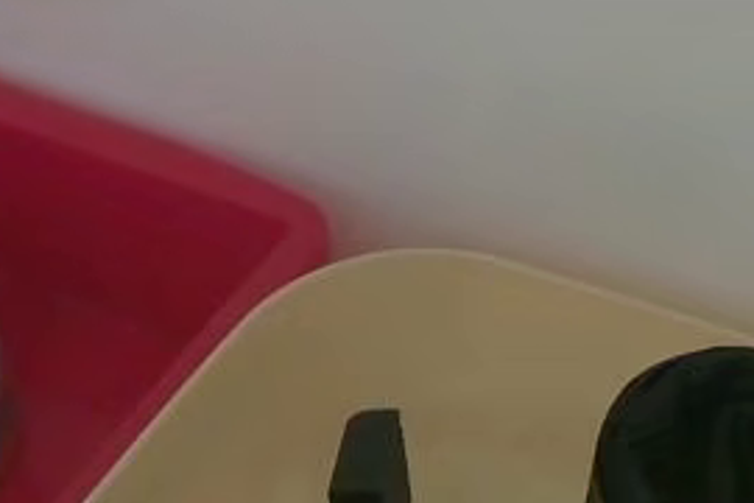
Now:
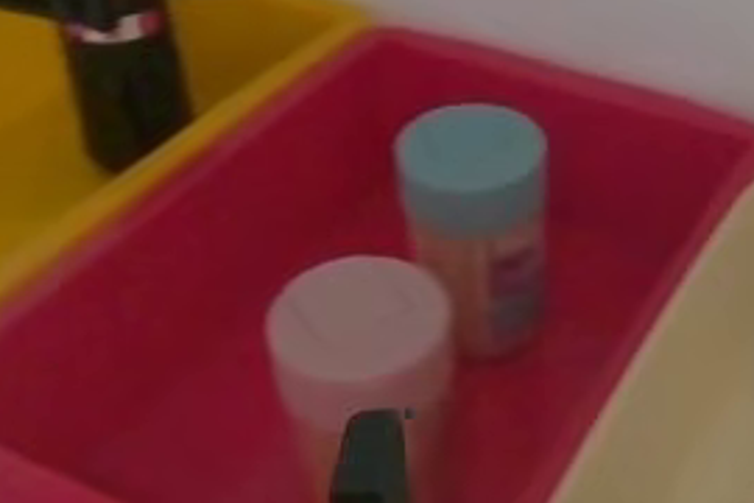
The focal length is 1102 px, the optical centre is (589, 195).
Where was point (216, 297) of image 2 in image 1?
out of view
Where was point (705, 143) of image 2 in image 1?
[236, 222]
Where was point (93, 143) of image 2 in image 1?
out of view
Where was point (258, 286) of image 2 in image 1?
out of view
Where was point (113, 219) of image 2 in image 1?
out of view
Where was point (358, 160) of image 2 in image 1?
out of view
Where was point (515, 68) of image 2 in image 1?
out of view
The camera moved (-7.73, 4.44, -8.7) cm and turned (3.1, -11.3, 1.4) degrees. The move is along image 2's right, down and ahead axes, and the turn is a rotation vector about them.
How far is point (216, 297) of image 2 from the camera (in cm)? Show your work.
Same point in image 1: out of view, so can't triangulate
Estimated depth ~ 38.9 cm
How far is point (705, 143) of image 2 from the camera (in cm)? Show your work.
Same point in image 1: (236, 222)
Lens distortion: small
With the camera's turn undone = (236, 222) rotated by (-3.1, 11.3, -1.4) degrees = (465, 285)
Disparity in x = 465 - 705 = -240 px
Pixels from centre = 465 - 589 = -124 px
Depth = (focal length * move right - pixels from centre * move ahead) / disparity = (1102 * (-7.73) - (-124) * (-8.7)) / (-240) = (-8518.46 - 1078.8) / (-240) = -9597.26 / (-240) = 40.0 cm
